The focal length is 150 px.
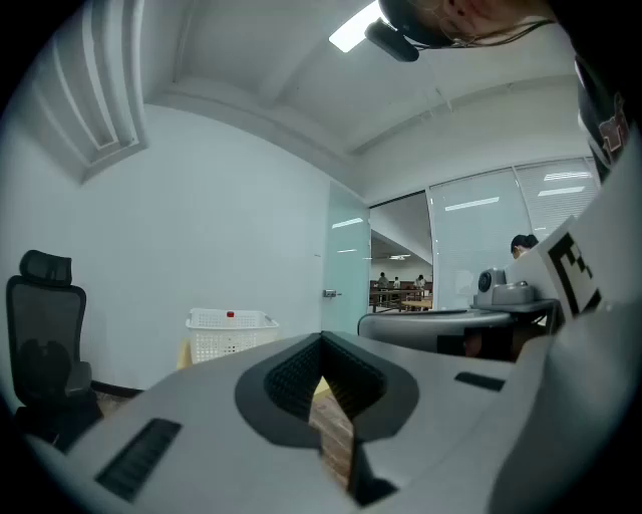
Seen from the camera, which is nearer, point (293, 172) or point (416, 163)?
point (293, 172)

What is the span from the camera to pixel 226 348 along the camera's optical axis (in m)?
0.45

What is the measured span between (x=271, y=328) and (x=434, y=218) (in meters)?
2.06

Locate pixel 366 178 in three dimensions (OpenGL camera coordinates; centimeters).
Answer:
(79.6, 138.7, -242.2)

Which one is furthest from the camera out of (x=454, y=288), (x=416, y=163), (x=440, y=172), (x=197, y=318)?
(x=416, y=163)

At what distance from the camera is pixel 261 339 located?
20.85 inches

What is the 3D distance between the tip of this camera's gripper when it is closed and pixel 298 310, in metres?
1.47

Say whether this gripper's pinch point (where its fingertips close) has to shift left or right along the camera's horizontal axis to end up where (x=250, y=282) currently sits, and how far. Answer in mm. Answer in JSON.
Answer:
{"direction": "left", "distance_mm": 601}

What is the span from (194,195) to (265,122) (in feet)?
4.38

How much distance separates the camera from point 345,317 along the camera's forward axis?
1807 mm

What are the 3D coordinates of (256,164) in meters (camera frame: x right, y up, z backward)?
(-0.621, 0.893, -1.253)

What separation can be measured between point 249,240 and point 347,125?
2.34 metres

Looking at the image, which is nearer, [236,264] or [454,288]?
[236,264]

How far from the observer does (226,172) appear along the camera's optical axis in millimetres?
1072

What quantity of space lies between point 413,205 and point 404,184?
0.39 meters

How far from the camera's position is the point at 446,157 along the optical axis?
4.839 ft

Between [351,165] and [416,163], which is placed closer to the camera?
[416,163]

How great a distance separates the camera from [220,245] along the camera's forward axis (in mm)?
1051

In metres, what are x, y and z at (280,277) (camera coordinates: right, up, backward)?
(-0.381, -0.191, -1.379)

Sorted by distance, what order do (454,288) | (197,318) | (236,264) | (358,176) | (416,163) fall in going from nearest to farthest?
(197,318) → (236,264) → (454,288) → (416,163) → (358,176)

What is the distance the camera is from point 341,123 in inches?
76.23

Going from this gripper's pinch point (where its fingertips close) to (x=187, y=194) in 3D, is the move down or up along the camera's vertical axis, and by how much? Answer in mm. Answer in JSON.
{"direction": "up", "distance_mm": 532}

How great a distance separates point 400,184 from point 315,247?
1.62 metres

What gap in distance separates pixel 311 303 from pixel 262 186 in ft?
4.22

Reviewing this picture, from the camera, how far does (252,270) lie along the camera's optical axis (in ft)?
3.98

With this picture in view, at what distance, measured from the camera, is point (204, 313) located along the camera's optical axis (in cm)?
58.6

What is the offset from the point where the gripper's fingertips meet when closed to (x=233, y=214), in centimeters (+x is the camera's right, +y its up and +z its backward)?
(-73.3, 40.7, -101.3)
